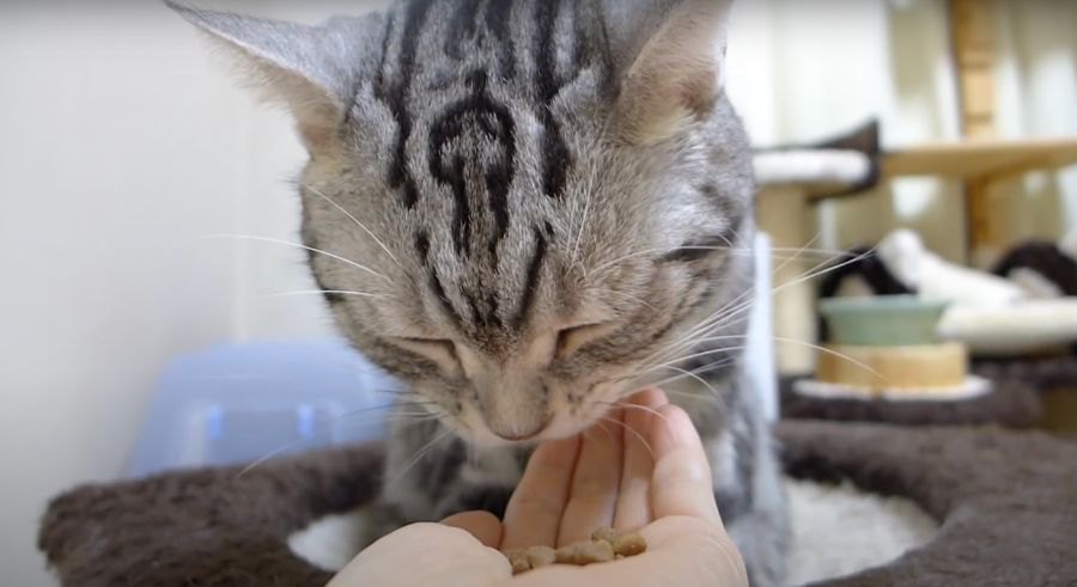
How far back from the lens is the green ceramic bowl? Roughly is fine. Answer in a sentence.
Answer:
The distance between the lens and the green ceramic bowl is 131 cm.
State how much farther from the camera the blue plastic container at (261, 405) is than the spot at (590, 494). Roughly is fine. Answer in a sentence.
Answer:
From the camera, the blue plastic container at (261, 405) is more distant than the spot at (590, 494) by 54 cm.
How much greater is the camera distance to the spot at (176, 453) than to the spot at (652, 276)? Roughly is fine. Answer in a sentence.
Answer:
The depth of the spot at (176, 453) minus the depth of the spot at (652, 276) comes out to 52 cm.
